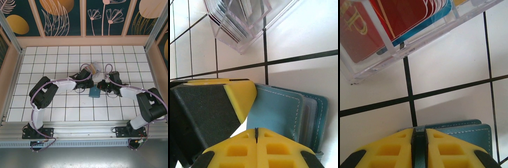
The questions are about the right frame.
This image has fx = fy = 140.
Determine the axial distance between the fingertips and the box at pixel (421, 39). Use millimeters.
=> About 47 millimeters.
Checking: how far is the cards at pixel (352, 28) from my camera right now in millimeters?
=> About 66 millimeters.
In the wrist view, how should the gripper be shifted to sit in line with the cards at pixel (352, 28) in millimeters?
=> 33 millimeters left, 67 millimeters up.
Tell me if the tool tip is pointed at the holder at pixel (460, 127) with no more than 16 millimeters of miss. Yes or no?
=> No.
